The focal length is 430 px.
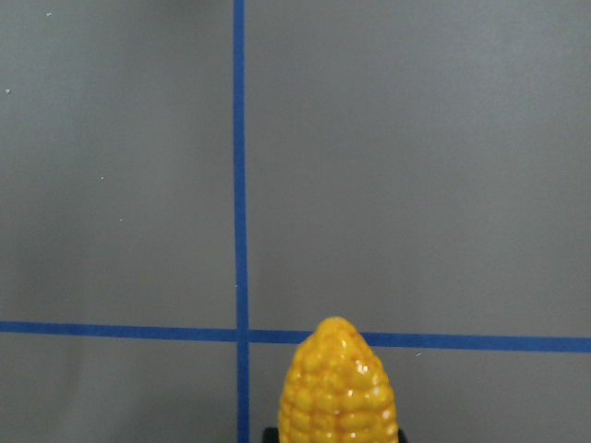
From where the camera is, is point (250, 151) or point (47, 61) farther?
point (47, 61)

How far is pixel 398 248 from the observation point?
31.8 cm

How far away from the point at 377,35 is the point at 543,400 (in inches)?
11.48

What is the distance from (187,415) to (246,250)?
0.461ft

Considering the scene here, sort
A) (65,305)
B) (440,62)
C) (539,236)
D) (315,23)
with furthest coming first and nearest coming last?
(65,305) > (315,23) > (440,62) > (539,236)

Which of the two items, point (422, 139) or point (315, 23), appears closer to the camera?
point (422, 139)

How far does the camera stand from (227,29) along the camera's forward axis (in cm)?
37.1

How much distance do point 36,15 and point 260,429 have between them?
1.458 feet

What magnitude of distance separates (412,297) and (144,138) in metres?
0.263

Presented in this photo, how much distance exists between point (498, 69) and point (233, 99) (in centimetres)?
20.9

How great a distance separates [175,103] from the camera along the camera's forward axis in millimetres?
375

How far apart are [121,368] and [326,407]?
0.854ft

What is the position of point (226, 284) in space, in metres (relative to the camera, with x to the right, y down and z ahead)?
(-0.056, 0.053, 0.346)

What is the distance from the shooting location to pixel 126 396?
0.356m

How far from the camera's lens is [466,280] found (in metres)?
0.304

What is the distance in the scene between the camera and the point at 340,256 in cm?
32.7

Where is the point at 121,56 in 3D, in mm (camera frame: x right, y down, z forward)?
(-161, -151, 394)

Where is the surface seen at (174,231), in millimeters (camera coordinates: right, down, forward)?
(-103, 9, 362)

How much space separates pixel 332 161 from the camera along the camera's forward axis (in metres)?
0.336

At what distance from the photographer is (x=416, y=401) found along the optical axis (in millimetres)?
303

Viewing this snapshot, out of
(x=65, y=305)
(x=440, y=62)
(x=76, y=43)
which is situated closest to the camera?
(x=440, y=62)

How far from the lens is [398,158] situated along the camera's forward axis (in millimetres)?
325
